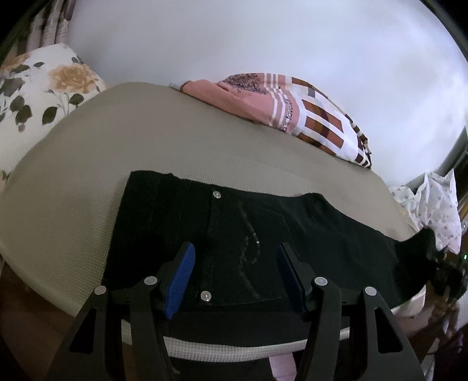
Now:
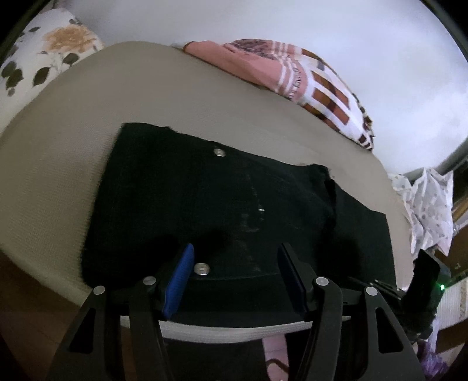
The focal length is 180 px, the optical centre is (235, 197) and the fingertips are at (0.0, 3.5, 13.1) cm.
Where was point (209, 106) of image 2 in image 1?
[207, 147]
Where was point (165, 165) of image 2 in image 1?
[170, 208]
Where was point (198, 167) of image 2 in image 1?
[199, 208]
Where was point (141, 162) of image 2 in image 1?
[149, 207]
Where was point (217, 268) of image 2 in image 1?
[219, 295]
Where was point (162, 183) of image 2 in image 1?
[168, 224]
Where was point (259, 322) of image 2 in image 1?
[264, 340]
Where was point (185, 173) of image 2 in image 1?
[188, 214]
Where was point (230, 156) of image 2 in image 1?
[227, 197]
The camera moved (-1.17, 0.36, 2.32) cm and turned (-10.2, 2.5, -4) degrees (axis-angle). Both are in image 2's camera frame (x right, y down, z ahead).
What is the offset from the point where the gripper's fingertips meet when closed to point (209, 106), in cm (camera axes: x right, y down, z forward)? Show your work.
Match in image 1: (207, 147)
Lens distortion: too large to triangulate
Estimated depth ≈ 28.5 cm
Right of the camera ≈ -4.6 cm
Down from the camera ≈ -15.9 cm
From the fingertips = (right, down, depth) − fingertips = (-4.6, -15.9, 28.5) − (0.0, 3.5, 13.1) = (-4.6, -19.4, 15.4) cm
Between the fingers? no
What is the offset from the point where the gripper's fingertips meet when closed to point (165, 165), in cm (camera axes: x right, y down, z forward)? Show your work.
Match in image 1: (170, 208)
Lens distortion: small
With the camera's turn undone = (170, 208) rotated by (10.2, -2.5, 4) degrees = (161, 171)
Shift in y = 171 − 165 = 6 px, too small to triangulate
Estimated depth ≈ 15.7 cm
Right of the camera ≈ -6.6 cm
Down from the camera ≈ -3.0 cm
From the fingertips = (right, down, depth) − fingertips = (-6.6, -3.0, 15.7) − (0.0, 3.5, 13.1) = (-6.6, -6.5, 2.6) cm
Between the fingers? no
